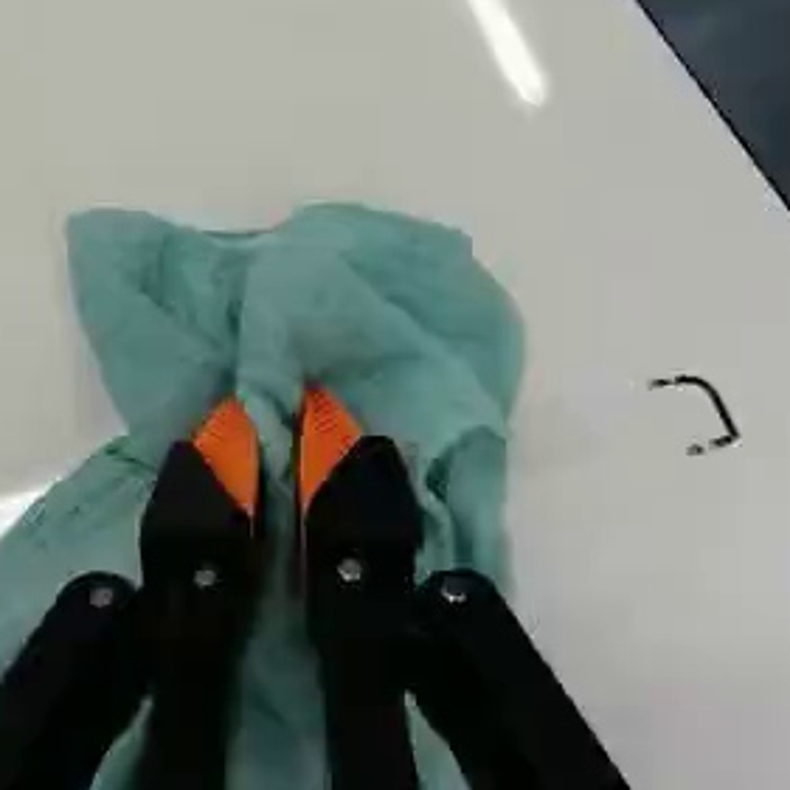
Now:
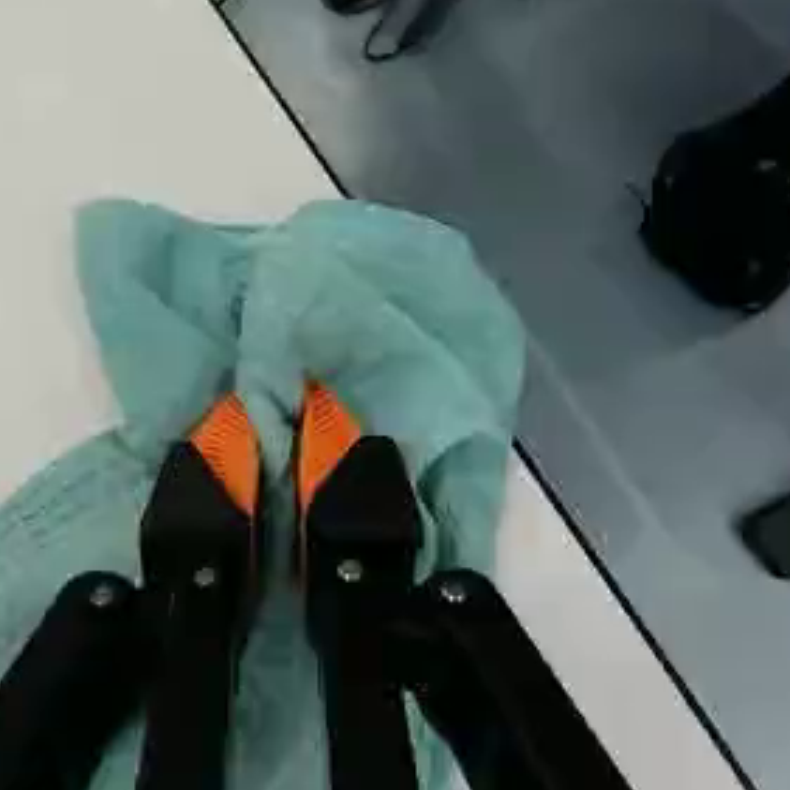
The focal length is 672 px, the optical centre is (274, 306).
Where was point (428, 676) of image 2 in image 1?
on the gripper
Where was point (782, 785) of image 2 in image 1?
out of view
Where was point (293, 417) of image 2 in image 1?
moved
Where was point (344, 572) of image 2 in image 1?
on the gripper
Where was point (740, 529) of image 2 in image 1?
out of view
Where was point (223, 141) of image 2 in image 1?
[583, 44]
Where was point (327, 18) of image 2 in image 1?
out of view
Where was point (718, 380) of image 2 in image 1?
out of view
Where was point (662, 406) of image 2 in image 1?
hidden
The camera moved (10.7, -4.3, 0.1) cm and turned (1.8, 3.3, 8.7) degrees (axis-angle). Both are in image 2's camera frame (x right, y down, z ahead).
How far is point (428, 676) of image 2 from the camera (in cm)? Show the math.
In image 1: it moves with the camera, so can't triangulate
Depth ≈ 12.2 cm
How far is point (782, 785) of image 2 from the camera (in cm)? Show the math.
In image 1: out of view, so can't triangulate
Depth ≈ 77.9 cm
